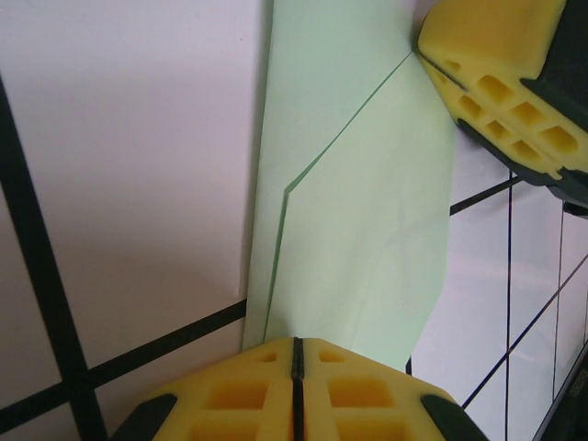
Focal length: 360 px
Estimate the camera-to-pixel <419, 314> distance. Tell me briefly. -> The camera is separated from pixel <419, 314> by 13.8 cm.
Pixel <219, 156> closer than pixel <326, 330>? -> Yes.
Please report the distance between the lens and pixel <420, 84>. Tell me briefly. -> Pixel <420, 84> sits 12.2 cm from the camera.
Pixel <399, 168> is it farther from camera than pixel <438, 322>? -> No.
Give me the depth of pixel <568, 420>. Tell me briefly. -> The range from the camera to pixel <568, 420> is 30.6 cm.
